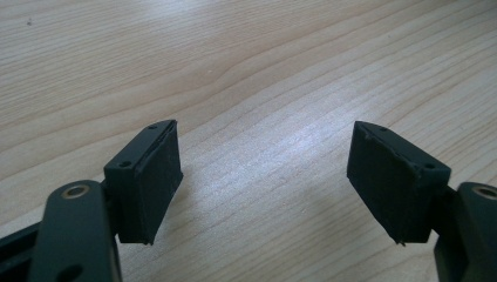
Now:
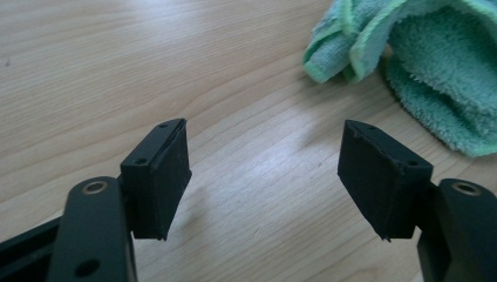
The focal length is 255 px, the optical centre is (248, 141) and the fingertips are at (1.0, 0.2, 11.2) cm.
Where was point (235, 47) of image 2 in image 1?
[272, 15]
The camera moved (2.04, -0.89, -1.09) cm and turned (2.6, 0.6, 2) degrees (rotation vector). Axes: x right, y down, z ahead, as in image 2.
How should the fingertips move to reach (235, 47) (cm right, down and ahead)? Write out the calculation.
Same point in image 1: (272, 15)
Lens distortion: small
With the camera's turn undone = (272, 15) rotated by (-2.6, -0.6, -2) degrees = (265, 28)
Shift in x = 265 - 235 = 30 px
Pixels from centre = 265 - 248 = 17 px
Depth = (focal length · move right - pixels from centre · move ahead) / shift = (255 · 2.04 - 17 · (-1.09)) / 30 = (520.2 - (-18.53)) / 30 = 538.73 / 30 = 18.0 cm
Right of the camera = (x - centre x) · depth / focal length = (235 - 248) · 18.0 / 255 = -0.9 cm
Down from the camera = (y - centre y) · depth / focal length = (47 - 141) · 18.0 / 255 = -6.6 cm
From the fingertips = (right, down, depth) - fingertips = (-0.9, -6.6, 18.0) - (1.0, 0.2, 11.2) = (-1.9, -6.8, 6.8) cm
Would the fingertips close on that exact spot? no
